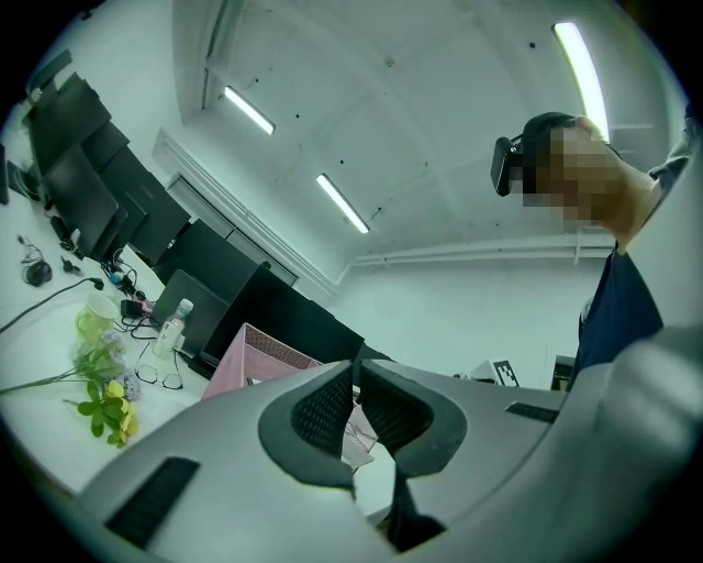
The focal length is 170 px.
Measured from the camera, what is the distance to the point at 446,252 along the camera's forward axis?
2.149 meters

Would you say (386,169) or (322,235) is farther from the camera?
(322,235)

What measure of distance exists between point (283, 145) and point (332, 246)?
2.261m

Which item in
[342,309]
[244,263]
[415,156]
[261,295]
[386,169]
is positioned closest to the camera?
[261,295]

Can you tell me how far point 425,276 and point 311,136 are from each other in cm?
291.2

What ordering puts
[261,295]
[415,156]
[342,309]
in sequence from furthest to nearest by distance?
[342,309] > [415,156] > [261,295]

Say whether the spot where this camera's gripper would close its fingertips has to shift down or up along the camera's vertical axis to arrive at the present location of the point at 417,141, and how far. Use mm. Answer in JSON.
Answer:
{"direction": "up", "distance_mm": 1719}

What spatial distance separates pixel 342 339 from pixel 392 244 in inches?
118.59

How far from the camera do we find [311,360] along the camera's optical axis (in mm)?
450

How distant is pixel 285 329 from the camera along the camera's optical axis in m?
0.497

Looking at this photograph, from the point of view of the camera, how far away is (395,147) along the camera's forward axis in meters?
1.765

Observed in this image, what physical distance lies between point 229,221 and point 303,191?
1613 mm

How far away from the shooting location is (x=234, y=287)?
0.659 m

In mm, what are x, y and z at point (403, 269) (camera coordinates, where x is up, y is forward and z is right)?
(199, 3021, 966)

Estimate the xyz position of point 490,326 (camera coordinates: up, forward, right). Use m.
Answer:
(-0.526, 1.553, 1.596)

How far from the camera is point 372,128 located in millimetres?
1663

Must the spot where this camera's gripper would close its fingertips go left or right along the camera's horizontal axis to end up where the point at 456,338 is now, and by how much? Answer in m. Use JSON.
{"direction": "right", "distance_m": 1.263}

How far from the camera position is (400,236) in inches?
120.89

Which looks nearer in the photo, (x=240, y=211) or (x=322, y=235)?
(x=240, y=211)

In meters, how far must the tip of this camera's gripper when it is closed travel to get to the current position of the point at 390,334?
2.514

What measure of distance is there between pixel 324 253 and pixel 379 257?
4.037ft

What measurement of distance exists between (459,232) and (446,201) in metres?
0.573

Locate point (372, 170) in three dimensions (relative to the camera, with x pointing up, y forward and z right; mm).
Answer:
(1654, 2225, 314)

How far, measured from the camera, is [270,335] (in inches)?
18.51

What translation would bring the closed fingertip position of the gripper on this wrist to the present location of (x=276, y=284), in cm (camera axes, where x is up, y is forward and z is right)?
(4.2, 37.2, -24.0)

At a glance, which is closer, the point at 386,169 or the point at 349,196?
the point at 386,169

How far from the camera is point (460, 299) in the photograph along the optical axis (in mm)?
1993
